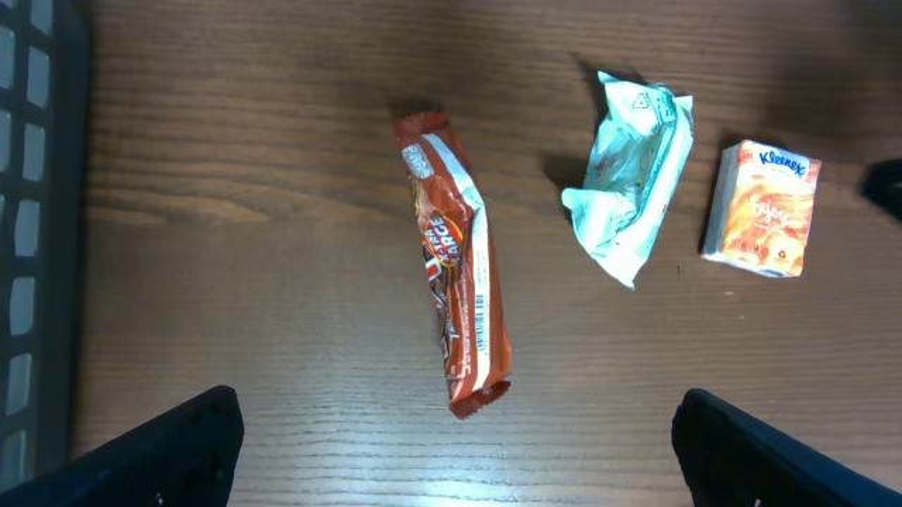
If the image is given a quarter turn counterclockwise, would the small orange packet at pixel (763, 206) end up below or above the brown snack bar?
above
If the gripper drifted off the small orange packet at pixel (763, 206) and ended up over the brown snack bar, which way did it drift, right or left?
left
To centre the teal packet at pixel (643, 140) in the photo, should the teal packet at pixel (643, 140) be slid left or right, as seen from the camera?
left
